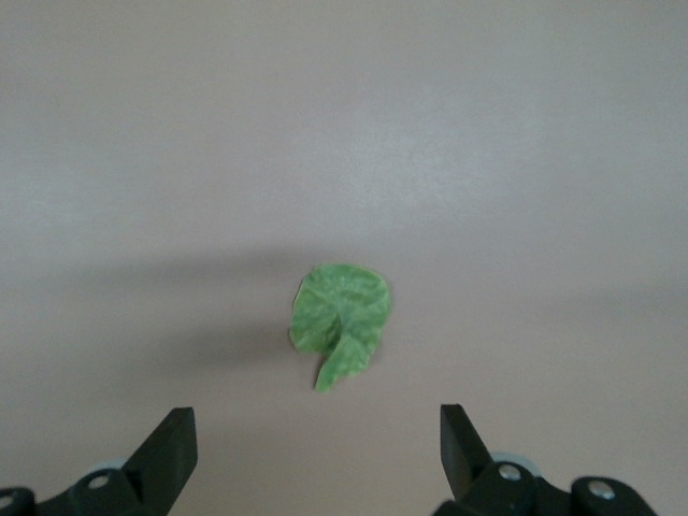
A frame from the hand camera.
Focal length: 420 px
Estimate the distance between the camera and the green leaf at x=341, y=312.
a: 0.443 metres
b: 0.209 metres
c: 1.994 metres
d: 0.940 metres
a: 0.443 metres
